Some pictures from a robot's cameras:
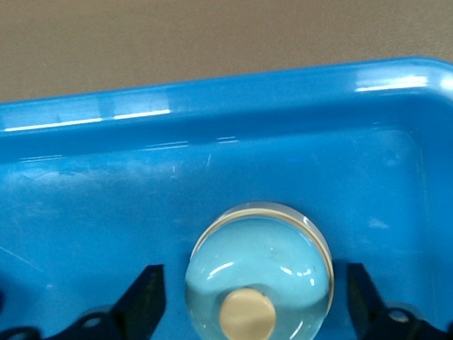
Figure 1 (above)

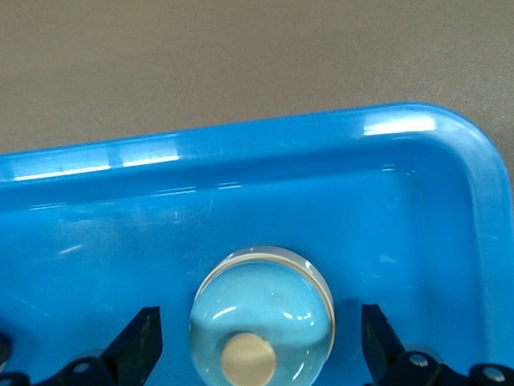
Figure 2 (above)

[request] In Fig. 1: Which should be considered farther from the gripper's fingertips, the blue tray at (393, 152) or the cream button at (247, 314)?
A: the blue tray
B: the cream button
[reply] A
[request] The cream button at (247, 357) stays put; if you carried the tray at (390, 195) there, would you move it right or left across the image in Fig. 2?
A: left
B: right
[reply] A
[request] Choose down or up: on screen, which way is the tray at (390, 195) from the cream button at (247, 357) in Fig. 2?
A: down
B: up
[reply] B
